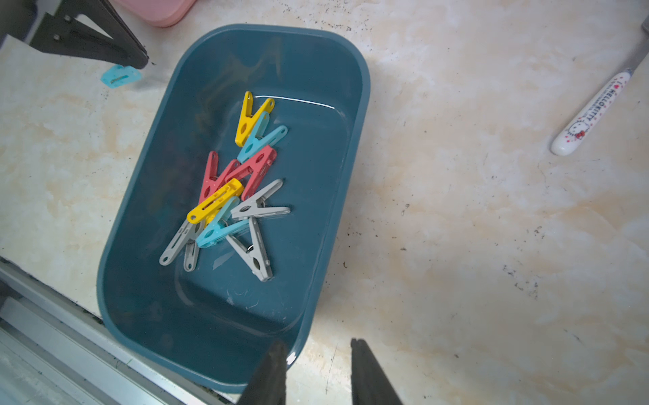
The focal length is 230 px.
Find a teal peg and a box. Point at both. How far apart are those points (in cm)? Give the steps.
Teal peg: at (121, 74), depth ≈ 25.9 cm
Box: at (280, 70), depth ≈ 23.1 cm
Difference across the image ≈ 18.7 cm
Depth difference = 25.9 − 23.1 = 2.8 cm
Distance = √(difference across the image² + depth difference²) = √(18.7² + 2.8²) = 18.9 cm
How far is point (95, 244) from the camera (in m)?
0.247
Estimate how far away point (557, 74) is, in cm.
19.8
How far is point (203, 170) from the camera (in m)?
0.243
